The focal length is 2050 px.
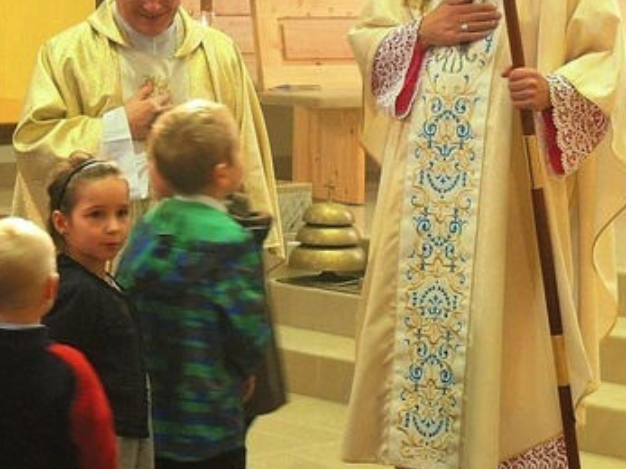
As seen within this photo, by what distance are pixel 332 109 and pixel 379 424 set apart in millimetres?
3915

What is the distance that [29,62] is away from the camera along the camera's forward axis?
10259 millimetres

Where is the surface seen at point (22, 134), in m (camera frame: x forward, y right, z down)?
(4.78, -0.68, -0.23)

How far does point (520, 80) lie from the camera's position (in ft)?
14.8

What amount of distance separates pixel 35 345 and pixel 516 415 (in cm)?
166

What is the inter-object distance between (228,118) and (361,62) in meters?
1.25

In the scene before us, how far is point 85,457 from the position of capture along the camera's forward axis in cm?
333

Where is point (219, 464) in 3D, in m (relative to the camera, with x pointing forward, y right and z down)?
(3.83, -0.17, 0.43)

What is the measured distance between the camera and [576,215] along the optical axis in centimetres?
484

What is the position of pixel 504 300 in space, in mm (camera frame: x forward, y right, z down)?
(4714, 440, 151)

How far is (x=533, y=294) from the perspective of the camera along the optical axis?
15.6 ft

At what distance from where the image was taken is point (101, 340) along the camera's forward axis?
3.68m

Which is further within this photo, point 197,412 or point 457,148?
point 457,148

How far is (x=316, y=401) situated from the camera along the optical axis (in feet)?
22.1

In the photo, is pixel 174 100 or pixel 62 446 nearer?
pixel 62 446

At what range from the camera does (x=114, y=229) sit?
147 inches

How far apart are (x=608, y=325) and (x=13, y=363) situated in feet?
6.37

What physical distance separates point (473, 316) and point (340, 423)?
5.81ft

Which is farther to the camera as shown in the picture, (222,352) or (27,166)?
(27,166)

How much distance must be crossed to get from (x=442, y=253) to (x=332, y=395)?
2.04 meters

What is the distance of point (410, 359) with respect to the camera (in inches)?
189
